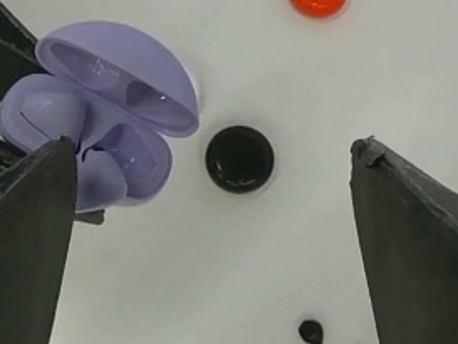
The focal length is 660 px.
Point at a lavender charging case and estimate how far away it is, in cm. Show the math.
Position in the image: (114, 93)
Opposite edges: (36, 74), (172, 160)
Size in pixels = √((172 - 36)² + (160 - 74)²) = 161 px
Physical size ≈ 4.3 cm
Distance from the camera = focal length · physical size / size in pixels = 660 · 4.3 / 161 = 17.6 cm
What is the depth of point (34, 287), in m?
0.114
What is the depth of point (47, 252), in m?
0.122
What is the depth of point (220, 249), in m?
0.450
